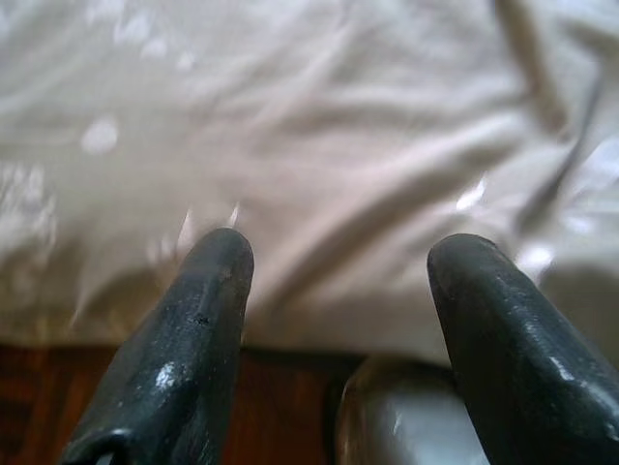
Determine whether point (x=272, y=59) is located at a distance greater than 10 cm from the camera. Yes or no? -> Yes
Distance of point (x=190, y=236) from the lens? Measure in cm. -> 21.9 cm.
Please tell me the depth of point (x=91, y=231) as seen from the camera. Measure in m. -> The camera is 0.224 m from point (x=91, y=231).
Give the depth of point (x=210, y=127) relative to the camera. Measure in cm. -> Point (x=210, y=127) sits about 22.8 cm away.
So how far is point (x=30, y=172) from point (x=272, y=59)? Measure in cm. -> The distance is about 15.9 cm.
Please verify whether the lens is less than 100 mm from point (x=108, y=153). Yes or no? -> No
